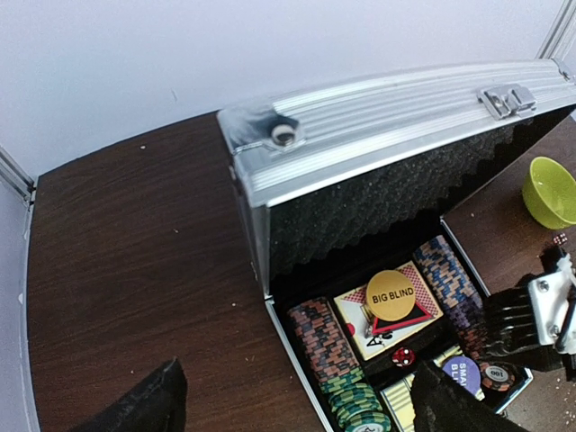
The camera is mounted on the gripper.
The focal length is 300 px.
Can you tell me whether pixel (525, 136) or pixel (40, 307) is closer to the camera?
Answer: pixel (525, 136)
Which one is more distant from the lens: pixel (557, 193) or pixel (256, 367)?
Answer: pixel (557, 193)
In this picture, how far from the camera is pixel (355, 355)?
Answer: approximately 9.7 inches
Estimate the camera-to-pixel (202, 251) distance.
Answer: approximately 12.5 inches
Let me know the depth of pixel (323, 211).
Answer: approximately 6.1 inches
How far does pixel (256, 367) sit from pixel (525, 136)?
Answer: approximately 11.6 inches
